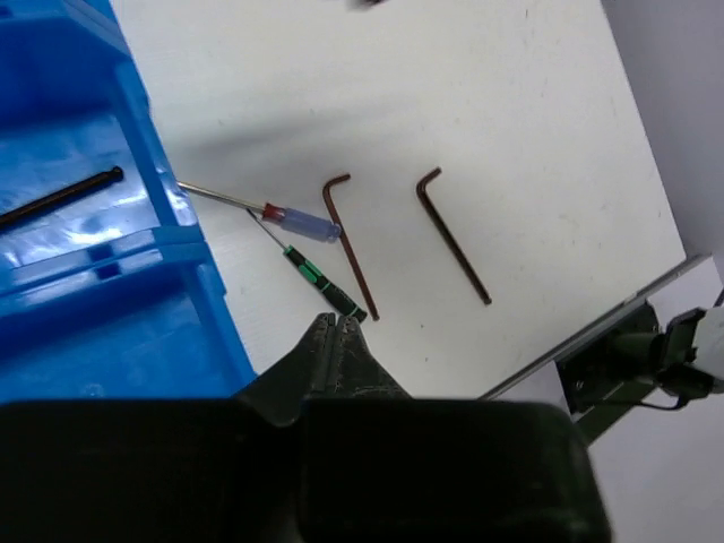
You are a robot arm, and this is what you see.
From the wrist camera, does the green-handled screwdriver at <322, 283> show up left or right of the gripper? left
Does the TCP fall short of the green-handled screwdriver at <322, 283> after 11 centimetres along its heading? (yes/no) yes
